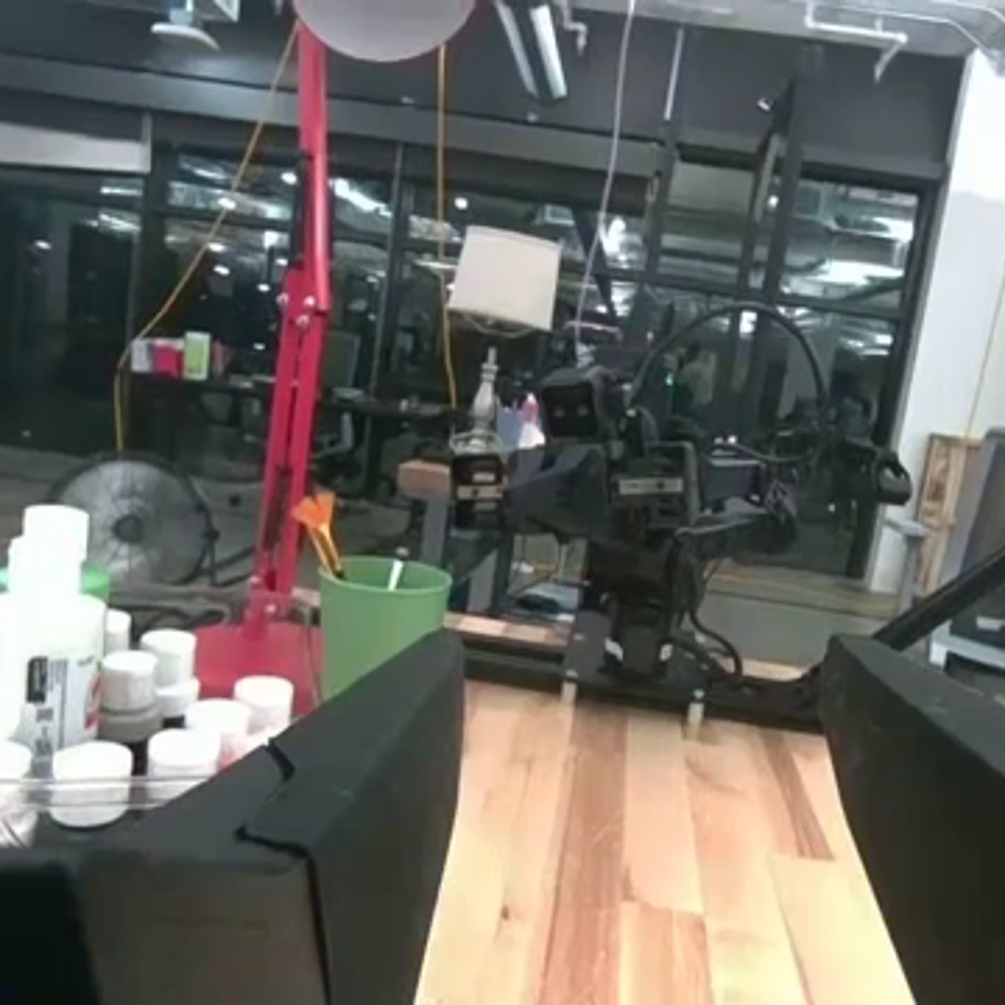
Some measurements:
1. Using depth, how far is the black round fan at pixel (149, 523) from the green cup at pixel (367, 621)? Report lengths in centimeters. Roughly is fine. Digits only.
327
